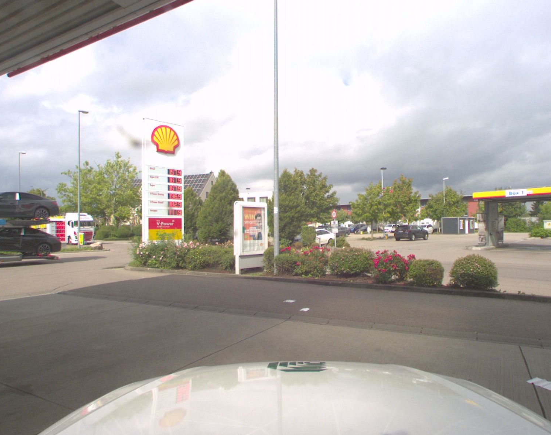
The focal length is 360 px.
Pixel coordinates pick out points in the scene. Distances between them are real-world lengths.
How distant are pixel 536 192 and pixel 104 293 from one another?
22.3 metres

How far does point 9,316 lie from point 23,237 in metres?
13.3

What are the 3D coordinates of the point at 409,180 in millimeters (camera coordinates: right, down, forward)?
(16010, -4260, 41574)

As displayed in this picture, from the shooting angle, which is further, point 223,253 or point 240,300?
point 223,253

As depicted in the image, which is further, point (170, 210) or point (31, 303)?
point (170, 210)

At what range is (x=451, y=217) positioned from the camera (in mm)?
48052

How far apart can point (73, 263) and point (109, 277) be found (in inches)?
328

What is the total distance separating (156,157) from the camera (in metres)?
17.8

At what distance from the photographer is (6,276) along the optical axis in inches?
556

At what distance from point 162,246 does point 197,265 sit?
2227 millimetres

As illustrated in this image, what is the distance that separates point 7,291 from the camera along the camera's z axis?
1034cm

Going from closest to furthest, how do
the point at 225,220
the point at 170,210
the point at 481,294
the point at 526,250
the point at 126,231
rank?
the point at 481,294 → the point at 170,210 → the point at 526,250 → the point at 225,220 → the point at 126,231

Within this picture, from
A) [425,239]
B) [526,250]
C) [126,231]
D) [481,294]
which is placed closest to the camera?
[481,294]

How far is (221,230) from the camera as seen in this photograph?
32.7m

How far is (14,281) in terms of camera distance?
12.5m

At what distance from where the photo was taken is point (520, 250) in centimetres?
2146

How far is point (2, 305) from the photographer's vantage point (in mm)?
8241

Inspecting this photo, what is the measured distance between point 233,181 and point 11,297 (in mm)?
26055

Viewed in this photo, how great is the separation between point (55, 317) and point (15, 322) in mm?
599

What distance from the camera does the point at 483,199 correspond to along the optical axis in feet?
74.3

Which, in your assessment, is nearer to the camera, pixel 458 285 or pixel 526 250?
pixel 458 285

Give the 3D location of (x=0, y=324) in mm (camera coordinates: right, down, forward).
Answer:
(-4836, 1866, 6469)

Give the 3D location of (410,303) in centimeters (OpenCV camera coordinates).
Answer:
(275, 171, 699)
